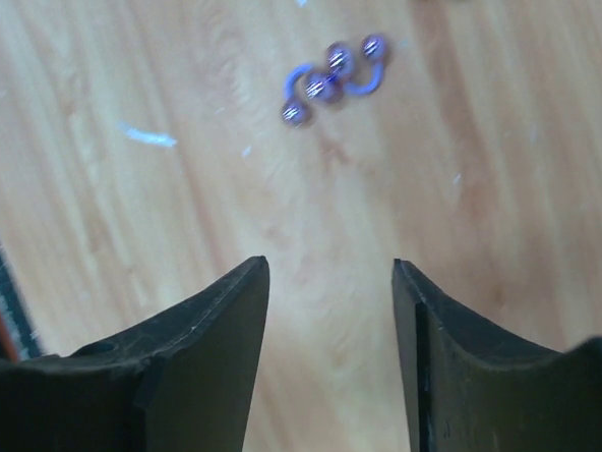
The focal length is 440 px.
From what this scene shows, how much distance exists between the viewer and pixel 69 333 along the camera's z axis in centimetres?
27.2

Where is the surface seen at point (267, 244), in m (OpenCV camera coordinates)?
(-0.017, 0.010, 0.234)

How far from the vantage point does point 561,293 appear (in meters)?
0.203

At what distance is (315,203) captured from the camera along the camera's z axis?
8.82 inches

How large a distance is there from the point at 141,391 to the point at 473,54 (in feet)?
0.640

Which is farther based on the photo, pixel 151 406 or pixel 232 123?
pixel 232 123

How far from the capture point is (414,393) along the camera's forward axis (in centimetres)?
10.7

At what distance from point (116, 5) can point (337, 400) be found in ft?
0.781

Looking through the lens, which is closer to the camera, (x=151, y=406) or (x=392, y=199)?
(x=151, y=406)

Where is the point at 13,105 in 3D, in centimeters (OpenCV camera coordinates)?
(-15.7, -6.7, 25.5)

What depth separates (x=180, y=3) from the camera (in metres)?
0.223

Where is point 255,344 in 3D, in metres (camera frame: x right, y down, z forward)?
(-0.013, 0.036, 0.135)

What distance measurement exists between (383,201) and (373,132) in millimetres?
34

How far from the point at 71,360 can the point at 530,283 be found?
20.1 cm

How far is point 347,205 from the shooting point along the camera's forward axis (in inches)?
8.68

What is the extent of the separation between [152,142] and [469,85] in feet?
0.540

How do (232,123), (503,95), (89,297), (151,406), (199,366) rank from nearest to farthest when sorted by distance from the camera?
(151,406), (199,366), (503,95), (232,123), (89,297)

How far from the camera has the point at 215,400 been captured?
0.317 ft

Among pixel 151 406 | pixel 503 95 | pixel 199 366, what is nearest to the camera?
pixel 151 406

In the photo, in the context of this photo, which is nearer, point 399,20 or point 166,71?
point 399,20

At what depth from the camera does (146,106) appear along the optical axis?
0.236m

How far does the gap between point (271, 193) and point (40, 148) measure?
0.439 ft

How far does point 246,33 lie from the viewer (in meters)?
0.218
